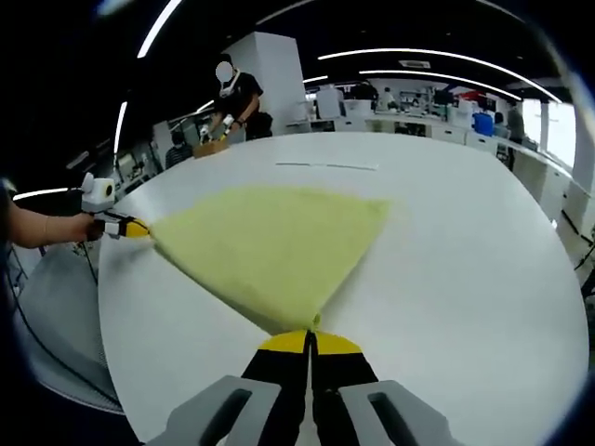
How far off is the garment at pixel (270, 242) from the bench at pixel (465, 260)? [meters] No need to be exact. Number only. 0.21
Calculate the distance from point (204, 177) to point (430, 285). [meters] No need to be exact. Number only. 0.74
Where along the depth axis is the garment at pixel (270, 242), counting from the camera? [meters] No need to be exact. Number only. 0.21
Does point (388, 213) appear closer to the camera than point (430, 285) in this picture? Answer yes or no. no
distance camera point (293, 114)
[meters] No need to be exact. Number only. 2.59
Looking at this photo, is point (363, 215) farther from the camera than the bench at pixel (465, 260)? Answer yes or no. yes
